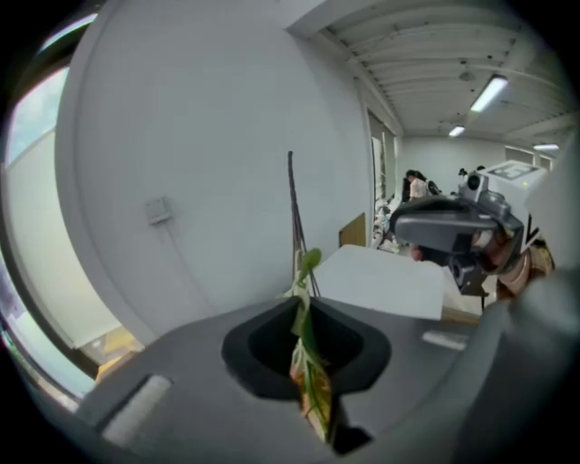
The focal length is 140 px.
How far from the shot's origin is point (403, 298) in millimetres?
421

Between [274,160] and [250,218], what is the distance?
0.314 meters

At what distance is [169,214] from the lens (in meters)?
0.384

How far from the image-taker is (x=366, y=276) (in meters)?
0.583

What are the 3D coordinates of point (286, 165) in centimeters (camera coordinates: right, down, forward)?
(-4.5, -36.0, 69.1)

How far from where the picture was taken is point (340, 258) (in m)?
0.746

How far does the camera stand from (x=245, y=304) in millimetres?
658

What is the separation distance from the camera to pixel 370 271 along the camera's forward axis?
0.605 meters

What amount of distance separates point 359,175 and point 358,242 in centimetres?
75.5

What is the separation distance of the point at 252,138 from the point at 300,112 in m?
0.399

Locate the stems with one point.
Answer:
[294,218]

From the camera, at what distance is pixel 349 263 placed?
27.34 inches

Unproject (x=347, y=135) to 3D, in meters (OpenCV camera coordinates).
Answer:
(0.490, -0.908, 1.079)

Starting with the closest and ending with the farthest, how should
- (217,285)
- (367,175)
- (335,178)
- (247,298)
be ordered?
1. (217,285)
2. (247,298)
3. (335,178)
4. (367,175)

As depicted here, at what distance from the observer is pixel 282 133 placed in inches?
24.75

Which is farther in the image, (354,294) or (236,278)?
(236,278)

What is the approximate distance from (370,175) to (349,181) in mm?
675

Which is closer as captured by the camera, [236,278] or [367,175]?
[236,278]
